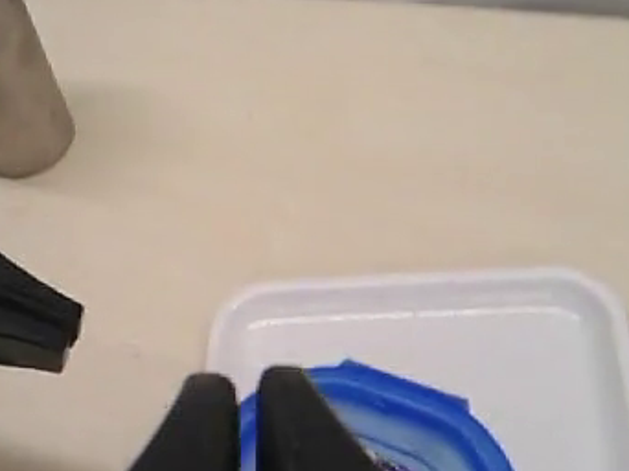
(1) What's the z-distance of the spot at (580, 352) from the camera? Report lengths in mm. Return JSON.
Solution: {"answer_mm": 445}
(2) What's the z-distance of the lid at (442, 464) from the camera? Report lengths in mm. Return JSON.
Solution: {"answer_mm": 235}
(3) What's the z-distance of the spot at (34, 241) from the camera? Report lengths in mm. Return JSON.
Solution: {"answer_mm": 533}
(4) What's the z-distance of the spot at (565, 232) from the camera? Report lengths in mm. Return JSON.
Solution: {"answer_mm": 484}
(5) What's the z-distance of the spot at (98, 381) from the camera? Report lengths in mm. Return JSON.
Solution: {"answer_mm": 469}
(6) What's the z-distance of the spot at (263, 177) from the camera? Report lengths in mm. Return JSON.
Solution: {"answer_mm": 535}
